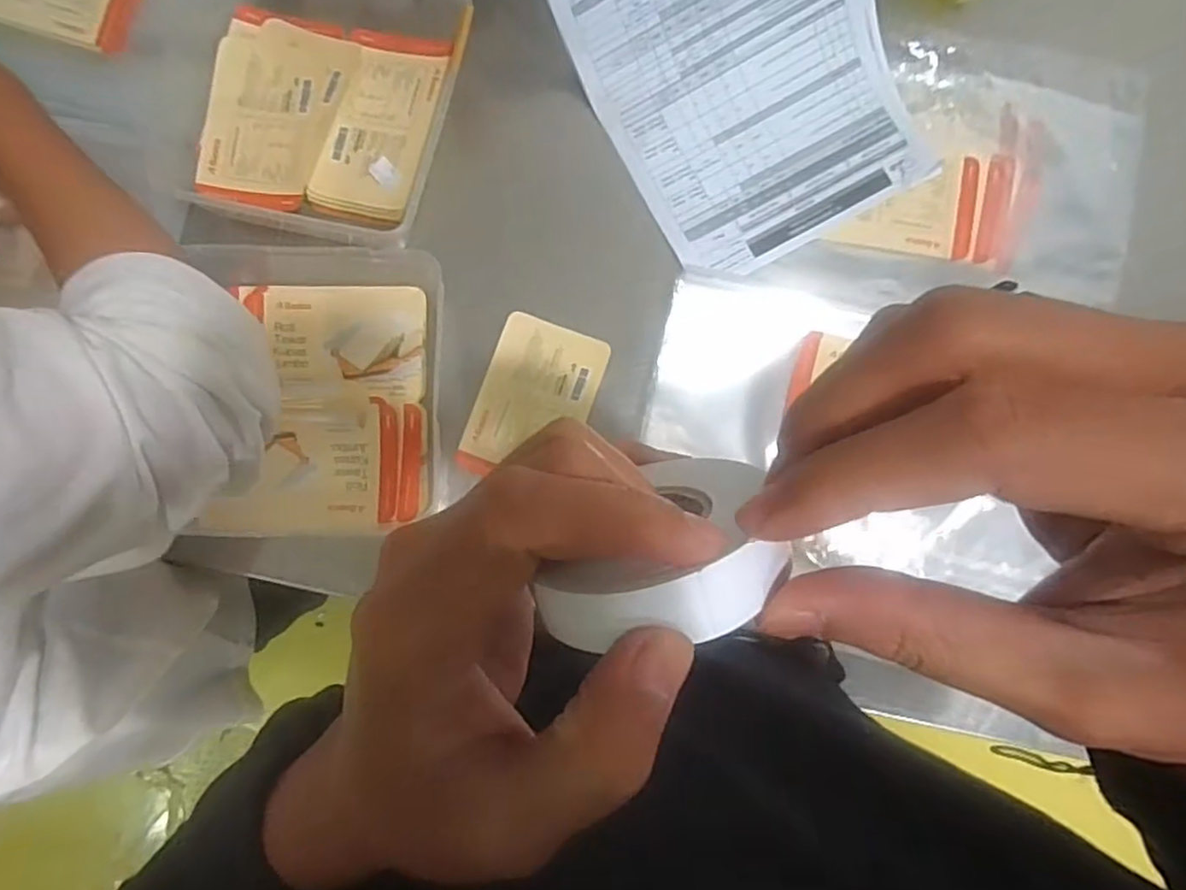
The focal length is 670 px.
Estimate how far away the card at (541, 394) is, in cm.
51.4
